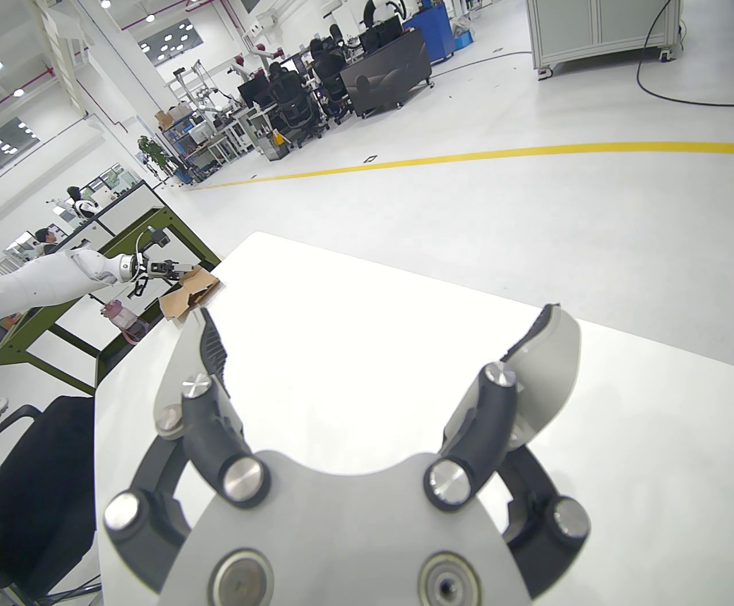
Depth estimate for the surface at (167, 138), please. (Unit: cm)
529.4 centimetres
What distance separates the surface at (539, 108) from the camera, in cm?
190.6 centimetres
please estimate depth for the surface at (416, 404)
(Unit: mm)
287 millimetres
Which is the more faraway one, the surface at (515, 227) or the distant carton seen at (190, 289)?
The surface at (515, 227)
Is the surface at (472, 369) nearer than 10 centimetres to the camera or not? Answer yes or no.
No
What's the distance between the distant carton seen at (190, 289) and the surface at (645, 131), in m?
2.180 metres
